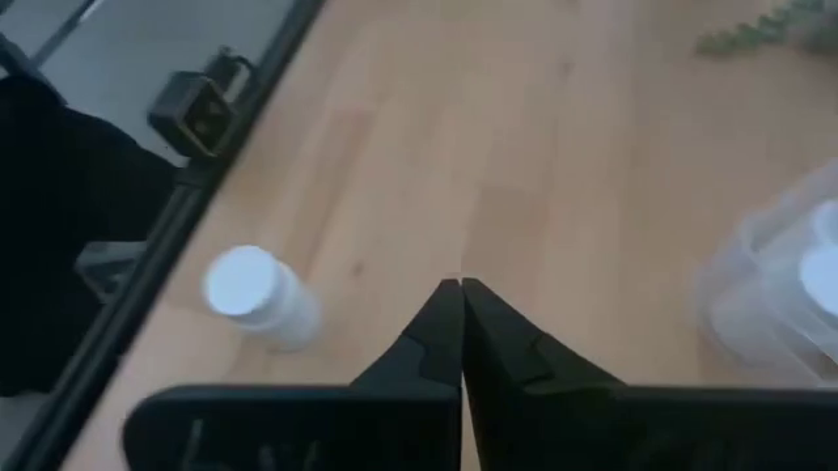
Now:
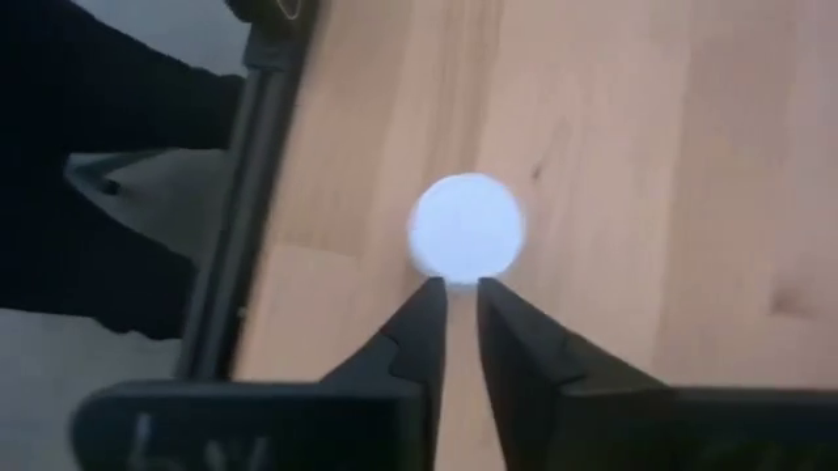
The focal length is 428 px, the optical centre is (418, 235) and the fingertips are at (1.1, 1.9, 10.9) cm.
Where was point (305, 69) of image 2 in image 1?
[219, 189]
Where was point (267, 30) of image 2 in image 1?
[199, 161]
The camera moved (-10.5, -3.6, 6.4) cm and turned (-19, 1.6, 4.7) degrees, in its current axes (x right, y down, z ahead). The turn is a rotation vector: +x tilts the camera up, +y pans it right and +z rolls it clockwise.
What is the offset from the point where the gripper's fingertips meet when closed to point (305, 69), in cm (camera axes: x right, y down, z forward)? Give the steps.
Same point in image 1: (219, 189)
Lens distortion: small
Corrected for the turn = (219, 189) rotated by (19, -1.6, -4.7) degrees = (175, 52)
Disparity in x = 175 − 305 = -130 px
Pixels from centre = 175 − 418 = -243 px
Depth = (focal length × move right − pixels from centre × move ahead) ÷ disparity = (428 × (-10.5) − (-243) × 6.4) ÷ (-130) = (-4494 − (-1555.2)) ÷ (-130) = -2938.8 ÷ (-130) = 22.6 cm
Right of the camera = (x − centre x) × depth ÷ focal length = (305 − 418) × 22.6 ÷ 428 = -6.0 cm
Down from the camera = (y − centre y) × depth ÷ focal length = (69 − 235) × 22.6 ÷ 428 = -8.8 cm
Offset = (right, down, depth) − fingertips = (-6.0, -8.8, 22.6) − (1.1, 1.9, 10.9) = (-7.1, -10.7, 11.7) cm
Is that point where the fingertips would close? no
